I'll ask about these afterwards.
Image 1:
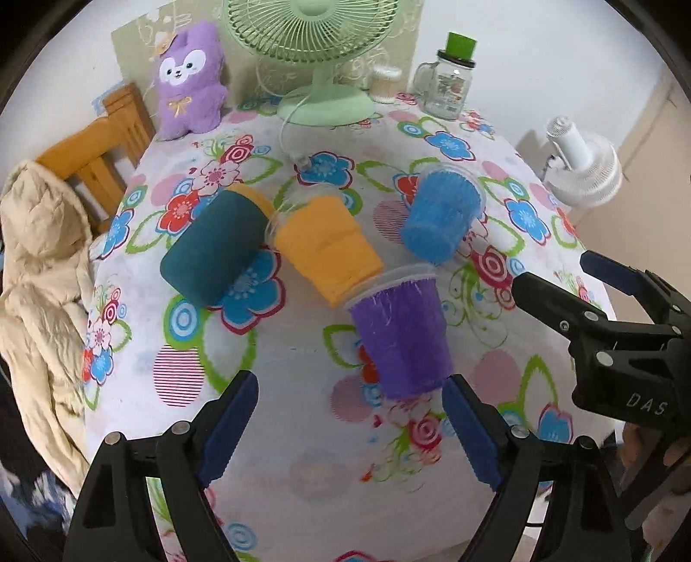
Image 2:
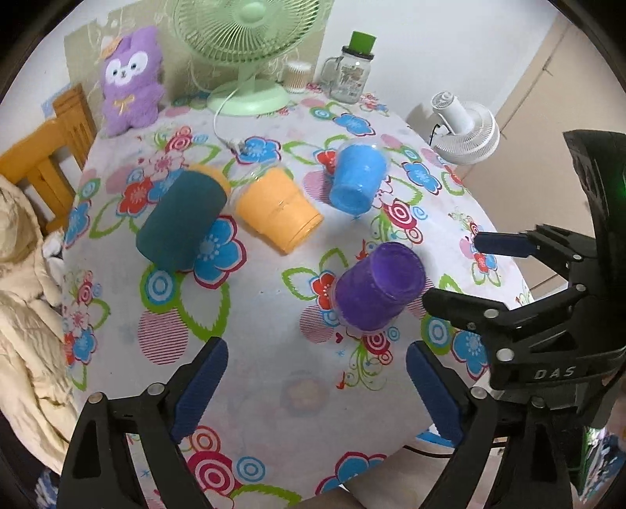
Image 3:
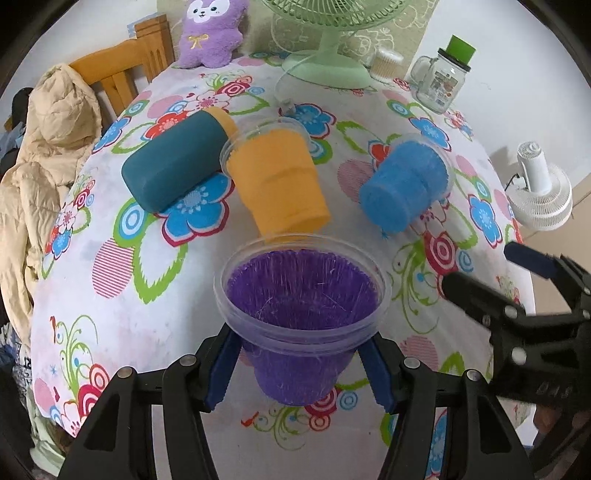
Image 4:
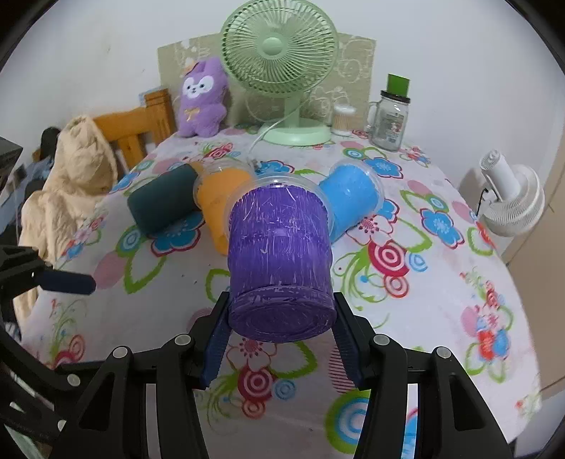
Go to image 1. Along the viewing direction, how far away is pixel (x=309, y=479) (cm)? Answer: 16.9
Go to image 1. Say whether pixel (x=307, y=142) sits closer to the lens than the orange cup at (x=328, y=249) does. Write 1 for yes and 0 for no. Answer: 0
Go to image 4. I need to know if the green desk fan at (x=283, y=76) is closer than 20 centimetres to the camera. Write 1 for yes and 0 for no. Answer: 0
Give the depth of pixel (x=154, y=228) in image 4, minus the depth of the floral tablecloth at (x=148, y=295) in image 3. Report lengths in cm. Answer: 8.0
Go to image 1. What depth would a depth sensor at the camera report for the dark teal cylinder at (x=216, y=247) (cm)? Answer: 19.5
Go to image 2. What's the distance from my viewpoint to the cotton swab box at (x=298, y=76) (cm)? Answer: 40.8
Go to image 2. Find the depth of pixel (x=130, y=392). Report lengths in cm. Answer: 16.1
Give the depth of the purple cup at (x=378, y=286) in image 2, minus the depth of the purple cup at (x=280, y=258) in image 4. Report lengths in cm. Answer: 8.0
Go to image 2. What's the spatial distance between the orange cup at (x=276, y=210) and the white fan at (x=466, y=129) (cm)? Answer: 80.6
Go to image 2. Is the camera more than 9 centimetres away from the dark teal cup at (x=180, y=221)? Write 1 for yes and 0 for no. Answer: 1
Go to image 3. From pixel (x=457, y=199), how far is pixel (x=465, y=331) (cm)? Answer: 17.1
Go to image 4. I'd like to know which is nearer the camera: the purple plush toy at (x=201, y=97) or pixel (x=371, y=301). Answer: pixel (x=371, y=301)
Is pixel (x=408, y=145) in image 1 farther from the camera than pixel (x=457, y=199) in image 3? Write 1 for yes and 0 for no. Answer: 1
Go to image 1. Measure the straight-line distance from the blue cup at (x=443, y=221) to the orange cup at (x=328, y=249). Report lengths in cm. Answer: 10.3
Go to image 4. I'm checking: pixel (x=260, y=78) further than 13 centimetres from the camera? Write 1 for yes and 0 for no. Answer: 1
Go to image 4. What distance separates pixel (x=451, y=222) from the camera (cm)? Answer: 27.6
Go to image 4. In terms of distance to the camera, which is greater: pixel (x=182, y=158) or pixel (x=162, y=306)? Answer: pixel (x=182, y=158)
